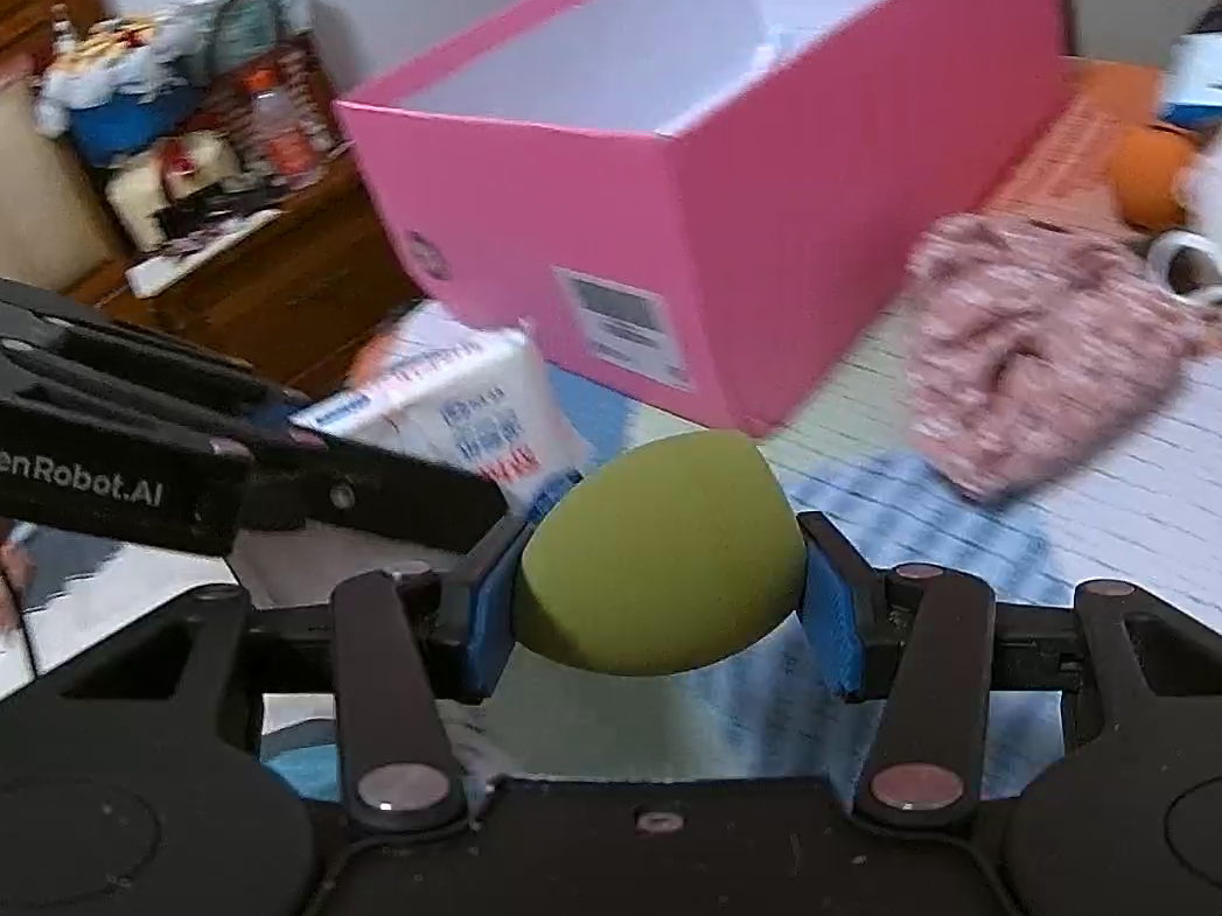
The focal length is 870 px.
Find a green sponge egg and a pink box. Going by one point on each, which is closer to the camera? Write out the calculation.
Green sponge egg: pixel (669, 560), depth ≈ 12.2 cm
Pink box: pixel (695, 154), depth ≈ 22.4 cm
Compare the depths: 12.2 < 22.4
Closer to the camera: green sponge egg
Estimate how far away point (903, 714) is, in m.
0.068
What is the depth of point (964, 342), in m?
0.236
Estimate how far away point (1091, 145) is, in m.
0.370
